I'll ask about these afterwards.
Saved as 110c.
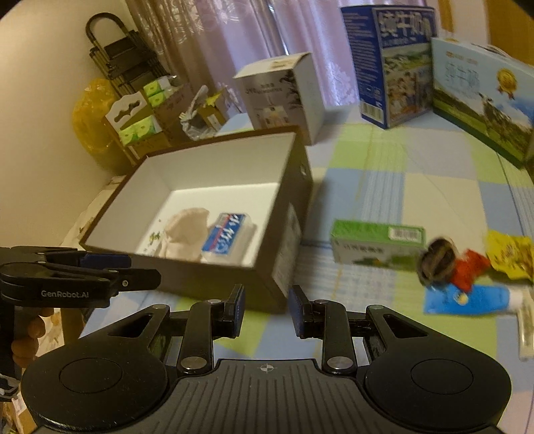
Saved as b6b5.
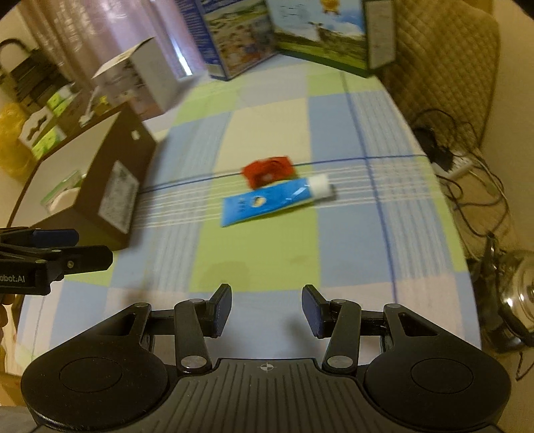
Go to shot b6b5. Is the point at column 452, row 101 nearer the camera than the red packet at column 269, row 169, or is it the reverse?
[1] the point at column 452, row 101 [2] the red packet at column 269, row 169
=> 2
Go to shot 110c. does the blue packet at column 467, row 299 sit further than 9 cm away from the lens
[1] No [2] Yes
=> 2
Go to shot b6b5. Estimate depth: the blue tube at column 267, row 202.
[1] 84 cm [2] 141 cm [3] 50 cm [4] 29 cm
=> 4
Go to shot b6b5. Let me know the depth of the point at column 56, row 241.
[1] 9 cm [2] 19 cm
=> 2
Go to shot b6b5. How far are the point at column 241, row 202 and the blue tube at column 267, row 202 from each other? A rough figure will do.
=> 4 cm
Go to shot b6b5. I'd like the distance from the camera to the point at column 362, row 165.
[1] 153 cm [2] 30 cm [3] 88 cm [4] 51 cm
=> 2
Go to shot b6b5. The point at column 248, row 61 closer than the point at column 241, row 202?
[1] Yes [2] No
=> 2
